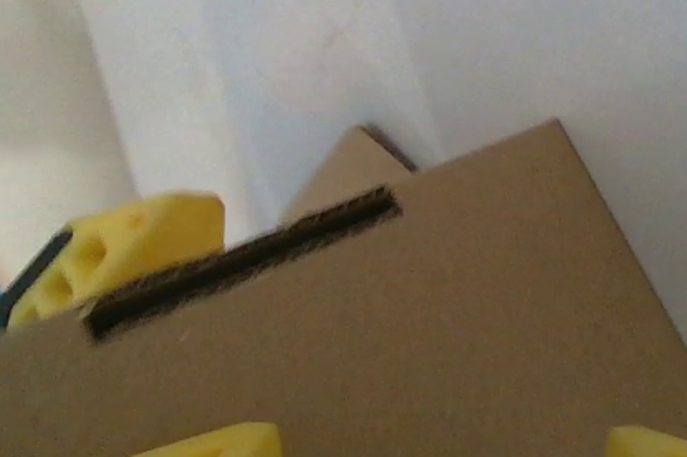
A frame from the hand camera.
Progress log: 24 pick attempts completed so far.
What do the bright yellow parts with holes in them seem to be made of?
They seem to be made of plastic.

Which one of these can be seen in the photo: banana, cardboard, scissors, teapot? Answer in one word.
Cardboard

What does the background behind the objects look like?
It is a plain, pale, whitish surface.

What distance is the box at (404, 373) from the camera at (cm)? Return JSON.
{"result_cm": 12}

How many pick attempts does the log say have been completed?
24 pick attempts

